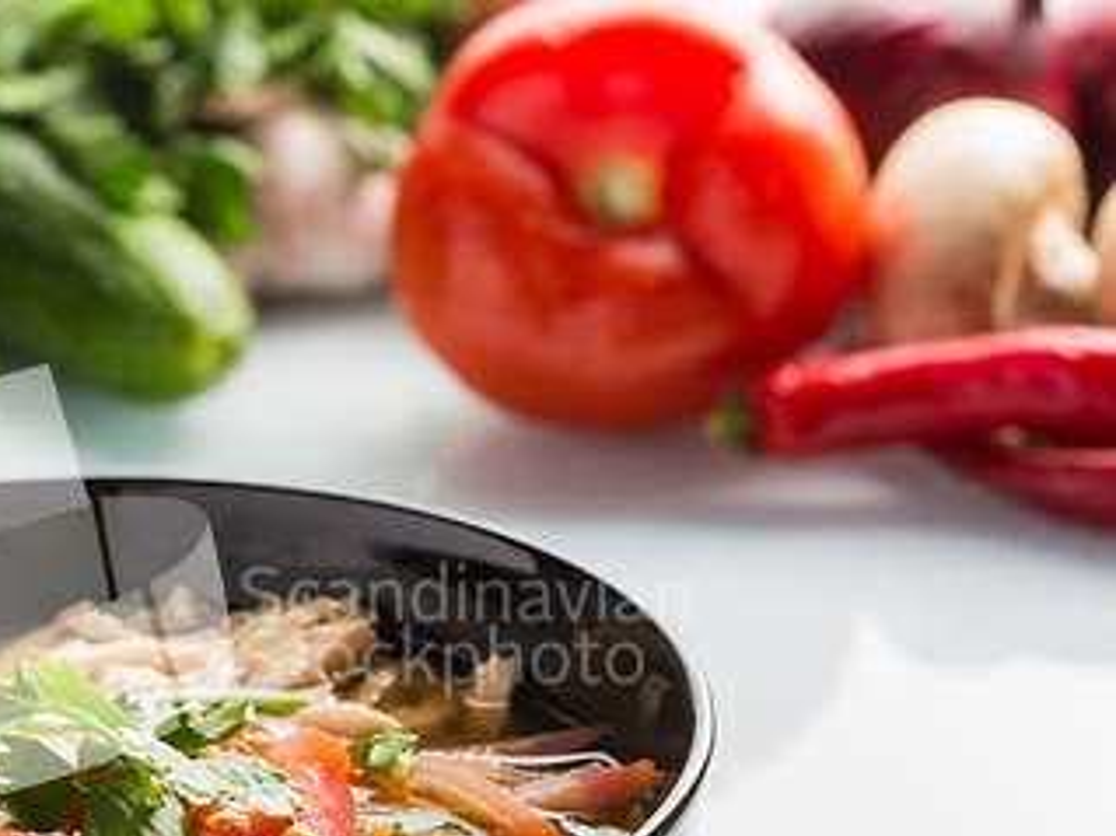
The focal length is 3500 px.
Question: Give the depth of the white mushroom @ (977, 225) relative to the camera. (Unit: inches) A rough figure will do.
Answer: 26 in

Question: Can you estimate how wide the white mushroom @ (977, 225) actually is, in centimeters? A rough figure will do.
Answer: 5 cm

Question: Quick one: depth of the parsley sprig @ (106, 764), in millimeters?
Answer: 379 mm

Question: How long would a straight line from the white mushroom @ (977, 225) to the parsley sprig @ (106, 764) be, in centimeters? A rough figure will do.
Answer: 34 cm

